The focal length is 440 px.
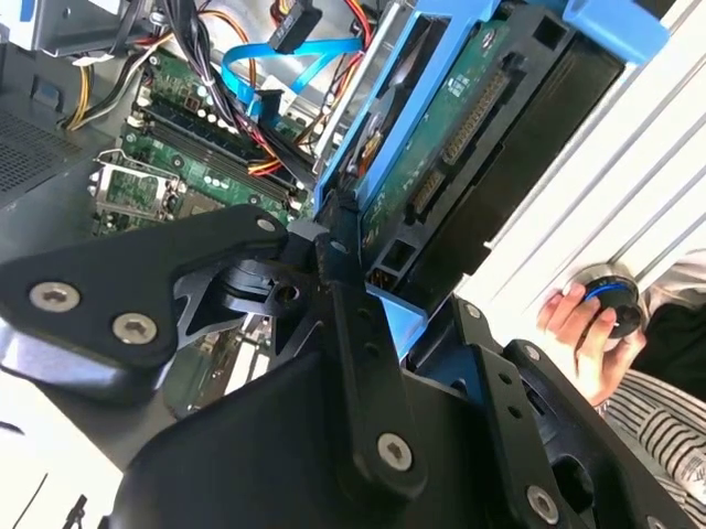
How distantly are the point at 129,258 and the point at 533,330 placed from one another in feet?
1.637

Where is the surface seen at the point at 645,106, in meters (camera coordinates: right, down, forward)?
(0.255, -0.135, 0.374)

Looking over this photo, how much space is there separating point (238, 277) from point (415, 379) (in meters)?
0.047

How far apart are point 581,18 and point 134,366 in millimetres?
97

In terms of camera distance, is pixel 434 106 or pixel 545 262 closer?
pixel 434 106

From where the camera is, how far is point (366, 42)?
27.0 centimetres

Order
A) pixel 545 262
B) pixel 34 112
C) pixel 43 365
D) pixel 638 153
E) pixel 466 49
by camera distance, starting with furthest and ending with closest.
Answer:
pixel 545 262 > pixel 638 153 > pixel 34 112 > pixel 466 49 > pixel 43 365

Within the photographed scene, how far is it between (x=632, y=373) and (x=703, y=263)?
0.686 ft

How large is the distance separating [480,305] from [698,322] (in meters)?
0.470

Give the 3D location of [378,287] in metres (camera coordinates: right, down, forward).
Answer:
(0.008, 0.007, 0.119)

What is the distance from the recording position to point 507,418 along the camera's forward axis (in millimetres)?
81

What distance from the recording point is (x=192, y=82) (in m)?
0.357

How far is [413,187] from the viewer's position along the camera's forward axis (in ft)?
0.362

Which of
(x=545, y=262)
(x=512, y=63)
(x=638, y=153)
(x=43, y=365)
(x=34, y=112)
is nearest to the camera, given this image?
(x=43, y=365)

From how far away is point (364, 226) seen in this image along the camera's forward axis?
0.451 ft

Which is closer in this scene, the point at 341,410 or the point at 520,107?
the point at 341,410

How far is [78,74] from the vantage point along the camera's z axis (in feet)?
1.197

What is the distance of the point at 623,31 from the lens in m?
0.082

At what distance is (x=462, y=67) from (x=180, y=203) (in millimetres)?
359

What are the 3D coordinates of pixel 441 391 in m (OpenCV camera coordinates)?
(0.019, 0.026, 0.089)

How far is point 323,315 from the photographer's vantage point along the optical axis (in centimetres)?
9.3

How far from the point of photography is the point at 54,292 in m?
0.065
